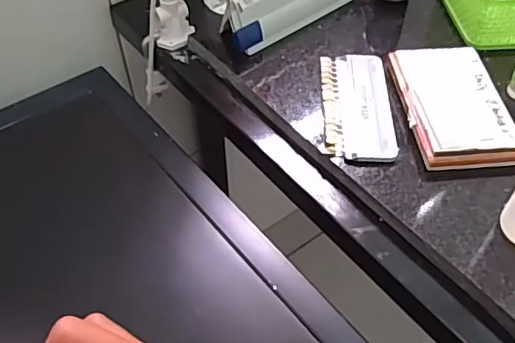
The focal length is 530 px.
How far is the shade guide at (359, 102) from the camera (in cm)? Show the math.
Endpoints: (359, 54), (359, 161)
Actual span ~ 10.7 cm
Span in the image = 161 - 54 = 107 px
Distance from the camera = focal length * actual span / span in the image = 530 * 10.7 / 107 = 53.0 cm
